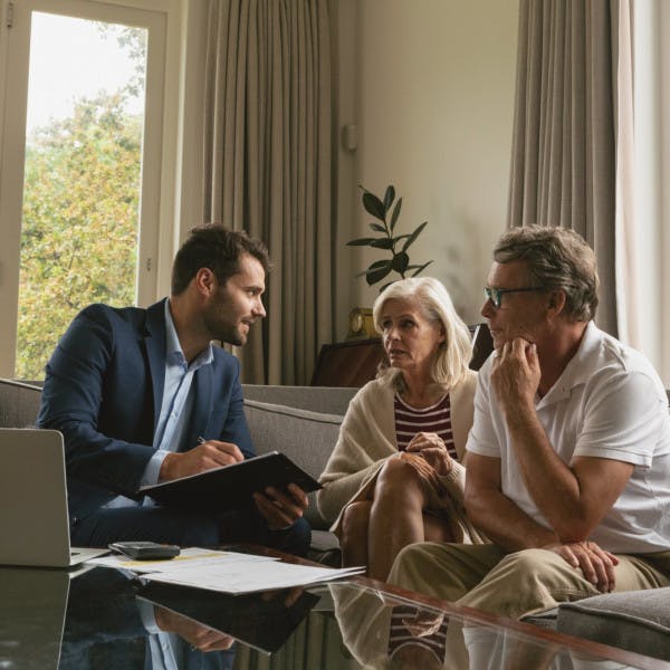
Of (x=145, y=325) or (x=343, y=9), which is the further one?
(x=343, y=9)

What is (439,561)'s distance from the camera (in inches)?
72.8

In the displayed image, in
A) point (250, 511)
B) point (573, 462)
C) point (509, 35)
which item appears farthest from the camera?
point (509, 35)

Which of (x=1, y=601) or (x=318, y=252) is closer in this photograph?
(x=1, y=601)

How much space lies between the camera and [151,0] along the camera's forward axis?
5.16 metres

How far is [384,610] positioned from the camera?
3.92 feet

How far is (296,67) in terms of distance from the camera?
16.8ft

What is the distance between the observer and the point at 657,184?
3.13m

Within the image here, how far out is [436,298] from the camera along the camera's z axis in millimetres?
2758

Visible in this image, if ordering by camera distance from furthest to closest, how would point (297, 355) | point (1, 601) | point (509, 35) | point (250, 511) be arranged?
point (297, 355), point (509, 35), point (250, 511), point (1, 601)

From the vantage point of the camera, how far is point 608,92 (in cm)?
311

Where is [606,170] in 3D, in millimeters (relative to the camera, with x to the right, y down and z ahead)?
(846, -512, 3078)

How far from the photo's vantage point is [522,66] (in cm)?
354

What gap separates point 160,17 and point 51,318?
1.69 metres

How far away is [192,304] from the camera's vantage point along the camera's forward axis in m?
2.56

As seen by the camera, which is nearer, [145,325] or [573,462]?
[573,462]

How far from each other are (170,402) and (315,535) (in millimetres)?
626

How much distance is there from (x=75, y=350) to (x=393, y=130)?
2.95 m

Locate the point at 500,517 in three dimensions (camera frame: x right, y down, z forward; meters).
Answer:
(0.31, 0.34, 1.83)

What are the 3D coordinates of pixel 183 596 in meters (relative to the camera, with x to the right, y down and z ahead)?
(-0.19, 0.33, 1.26)

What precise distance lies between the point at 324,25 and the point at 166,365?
3.26 metres

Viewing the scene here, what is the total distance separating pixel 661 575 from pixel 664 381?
1471 millimetres

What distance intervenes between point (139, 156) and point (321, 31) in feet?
3.80
